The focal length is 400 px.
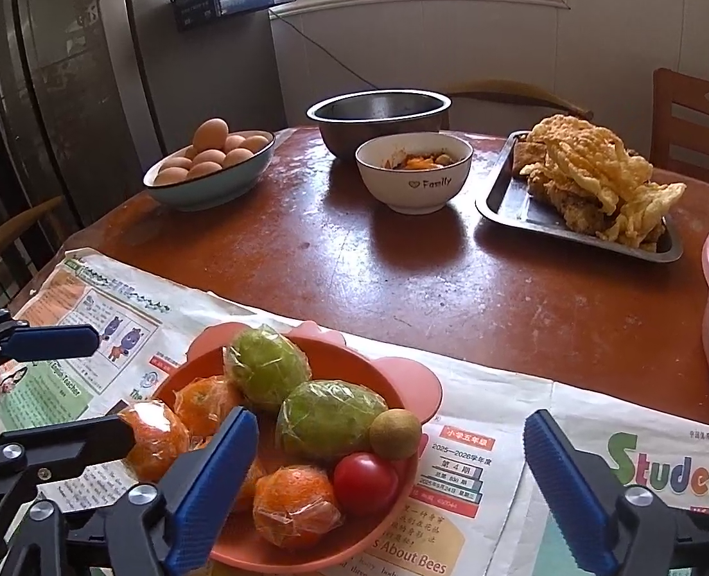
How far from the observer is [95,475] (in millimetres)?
195

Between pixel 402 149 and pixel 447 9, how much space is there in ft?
2.771

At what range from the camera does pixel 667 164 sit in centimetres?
72.9

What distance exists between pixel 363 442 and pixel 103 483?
17.6cm

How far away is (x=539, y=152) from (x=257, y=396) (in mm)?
417

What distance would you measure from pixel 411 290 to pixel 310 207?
0.589ft

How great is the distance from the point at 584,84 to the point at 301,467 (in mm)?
1208

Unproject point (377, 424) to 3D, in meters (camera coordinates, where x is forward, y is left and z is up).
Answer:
(0.164, -0.010, -0.059)

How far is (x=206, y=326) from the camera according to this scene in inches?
11.16

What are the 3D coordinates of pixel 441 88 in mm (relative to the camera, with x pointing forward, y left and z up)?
(1074, -252, 612)

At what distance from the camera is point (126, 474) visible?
19.8 cm

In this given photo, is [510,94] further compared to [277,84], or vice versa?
[277,84]

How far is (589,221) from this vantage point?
1.027ft

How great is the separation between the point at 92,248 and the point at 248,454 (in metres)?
0.479

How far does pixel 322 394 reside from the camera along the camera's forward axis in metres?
0.180

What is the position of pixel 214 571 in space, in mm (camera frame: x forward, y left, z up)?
(138, 68, -127)

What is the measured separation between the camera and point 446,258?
322mm

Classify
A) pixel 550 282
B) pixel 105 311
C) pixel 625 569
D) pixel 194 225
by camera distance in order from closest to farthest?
pixel 625 569
pixel 550 282
pixel 105 311
pixel 194 225

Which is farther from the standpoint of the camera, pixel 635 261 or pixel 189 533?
pixel 635 261

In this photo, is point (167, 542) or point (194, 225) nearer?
point (167, 542)

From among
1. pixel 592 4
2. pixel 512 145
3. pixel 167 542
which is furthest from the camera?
pixel 592 4

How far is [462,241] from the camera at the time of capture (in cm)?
33.9

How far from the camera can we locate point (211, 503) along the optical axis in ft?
0.263
